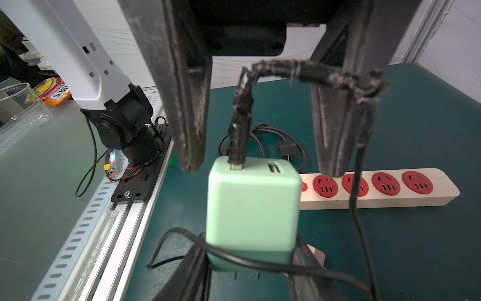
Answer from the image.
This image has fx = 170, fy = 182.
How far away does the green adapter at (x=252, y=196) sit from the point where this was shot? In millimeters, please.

73

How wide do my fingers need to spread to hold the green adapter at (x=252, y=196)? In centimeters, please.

4.1

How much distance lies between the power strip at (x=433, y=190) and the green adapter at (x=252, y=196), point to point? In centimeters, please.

33.8

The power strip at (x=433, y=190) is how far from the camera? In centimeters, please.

25.5

